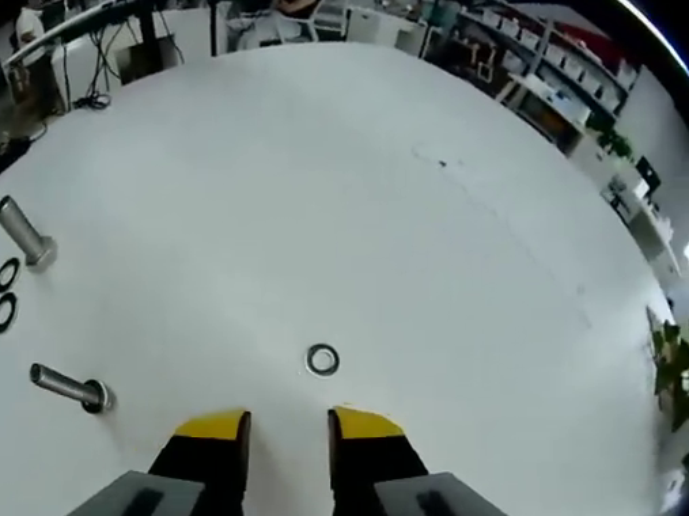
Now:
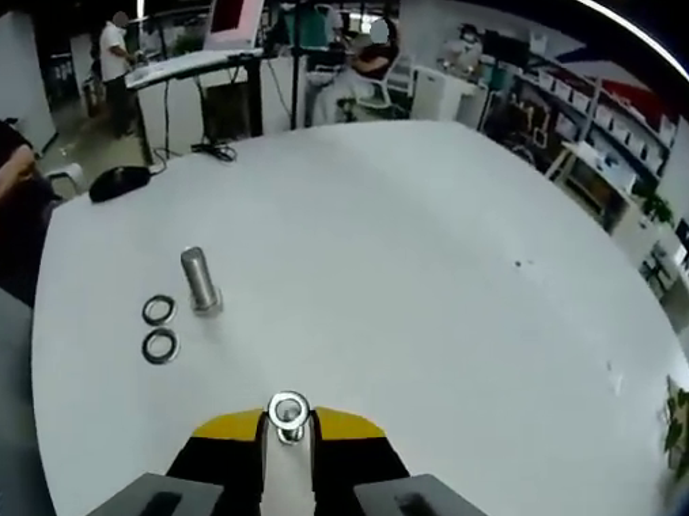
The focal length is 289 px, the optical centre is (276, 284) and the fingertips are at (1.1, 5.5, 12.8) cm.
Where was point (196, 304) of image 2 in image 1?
[27, 259]
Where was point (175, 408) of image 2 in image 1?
[14, 375]
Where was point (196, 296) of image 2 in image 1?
[25, 250]
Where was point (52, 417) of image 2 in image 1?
out of view
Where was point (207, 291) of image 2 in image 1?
[33, 242]
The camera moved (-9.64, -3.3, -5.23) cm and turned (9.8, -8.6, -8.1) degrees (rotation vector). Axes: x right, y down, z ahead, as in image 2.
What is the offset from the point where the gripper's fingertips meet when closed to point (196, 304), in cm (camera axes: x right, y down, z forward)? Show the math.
In image 1: (27, 259)
Lens distortion: too large to triangulate
Depth by eye ≈ 25.2 cm
Right of the camera ≈ -7.2 cm
Down from the camera ≈ 1.9 cm
From the fingertips = (right, down, depth) - fingertips = (-7.2, 1.9, 25.2) - (1.1, 5.5, 12.8) = (-8.3, -3.6, 12.4) cm
Between the fingers? no
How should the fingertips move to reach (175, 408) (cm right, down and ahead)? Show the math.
In image 1: (14, 375)
Lens distortion: too large to triangulate
Depth by eye ≈ 20.1 cm
Right of the camera ≈ -7.9 cm
Down from the camera ≈ 9.7 cm
From the fingertips = (right, down, depth) - fingertips = (-7.9, 9.7, 20.1) - (1.1, 5.5, 12.8) = (-9.0, 4.2, 7.3) cm
Between the fingers? no
